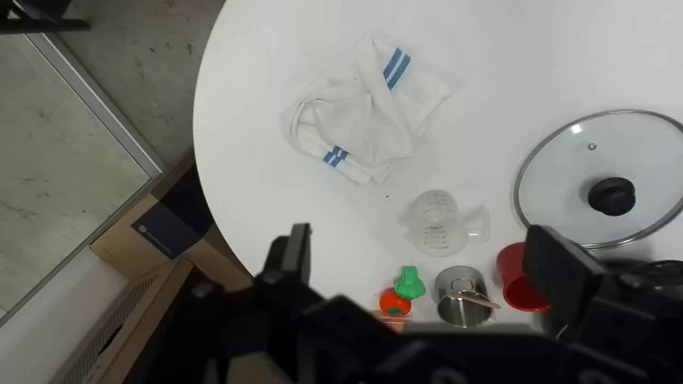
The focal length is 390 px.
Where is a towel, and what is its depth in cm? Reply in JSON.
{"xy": [354, 124], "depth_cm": 58.5}
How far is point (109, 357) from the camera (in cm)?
108.6
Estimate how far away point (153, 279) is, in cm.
139.1
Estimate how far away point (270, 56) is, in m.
0.57
